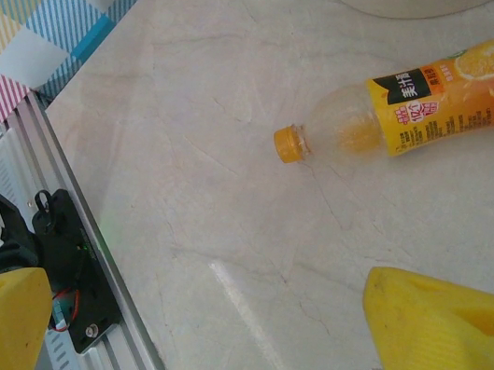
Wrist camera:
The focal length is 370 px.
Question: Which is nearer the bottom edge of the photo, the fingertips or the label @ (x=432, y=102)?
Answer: the fingertips

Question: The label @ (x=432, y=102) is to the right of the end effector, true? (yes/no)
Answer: yes

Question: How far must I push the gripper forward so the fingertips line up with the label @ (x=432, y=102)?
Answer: 6.6 in

